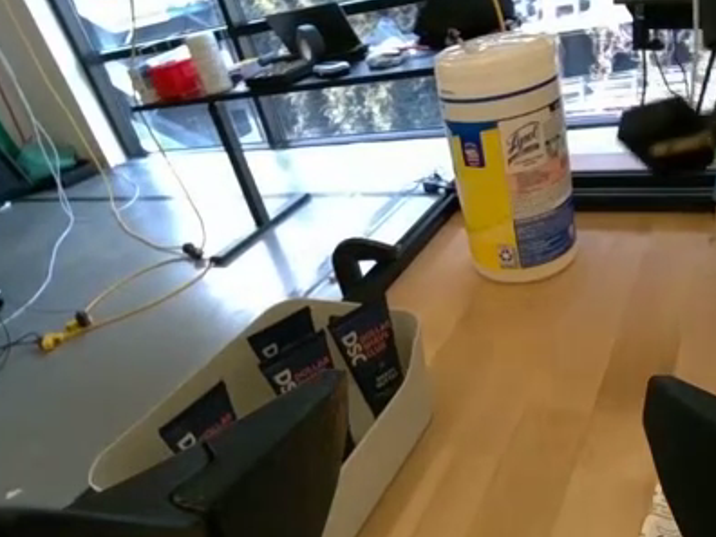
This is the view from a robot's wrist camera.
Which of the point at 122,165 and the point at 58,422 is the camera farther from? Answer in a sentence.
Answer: The point at 122,165 is further.
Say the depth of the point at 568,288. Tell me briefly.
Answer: About 1.7ft from the camera.
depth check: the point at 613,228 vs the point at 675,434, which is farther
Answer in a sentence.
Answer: The point at 613,228 is deeper.
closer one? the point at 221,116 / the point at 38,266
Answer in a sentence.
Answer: The nearer one is the point at 221,116.
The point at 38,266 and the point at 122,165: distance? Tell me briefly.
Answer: About 5.8ft apart.
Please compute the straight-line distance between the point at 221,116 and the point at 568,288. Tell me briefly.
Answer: Just about 8.7ft.
